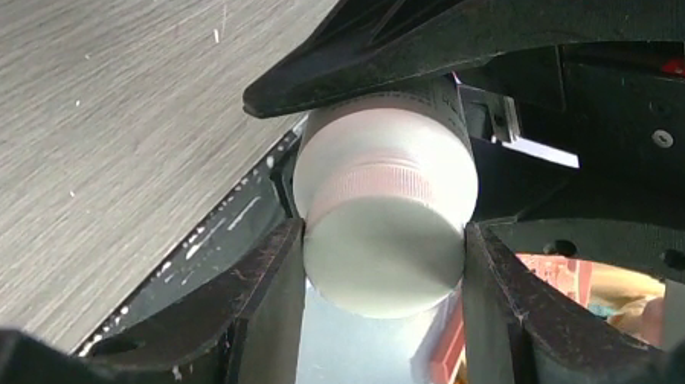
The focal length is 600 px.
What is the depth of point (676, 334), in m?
1.056
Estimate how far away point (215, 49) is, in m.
0.378
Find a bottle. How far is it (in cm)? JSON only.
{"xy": [385, 182], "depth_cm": 13.3}
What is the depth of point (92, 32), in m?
0.293
